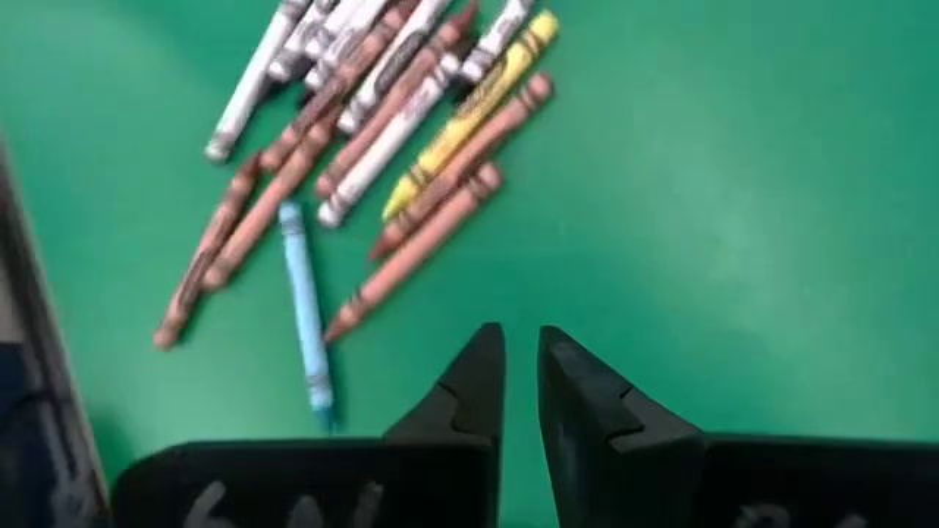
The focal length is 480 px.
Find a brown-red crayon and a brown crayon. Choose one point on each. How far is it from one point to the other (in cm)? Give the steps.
Brown-red crayon: at (523, 104), depth ≈ 16.8 cm
Brown crayon: at (484, 184), depth ≈ 16.9 cm
Offset in the image plane ≈ 3.1 cm
Depth offset = 16.9 − 16.8 = 0.1 cm
Distance = √(offset in the image plane² + depth offset²) = √(3.1² + 0.1²) = 3.1 cm
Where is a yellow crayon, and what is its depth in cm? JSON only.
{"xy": [525, 49], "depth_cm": 16.7}
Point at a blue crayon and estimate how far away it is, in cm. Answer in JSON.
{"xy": [291, 217], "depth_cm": 18.5}
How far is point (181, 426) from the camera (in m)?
0.200
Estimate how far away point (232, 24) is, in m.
0.207
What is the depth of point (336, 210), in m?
0.181
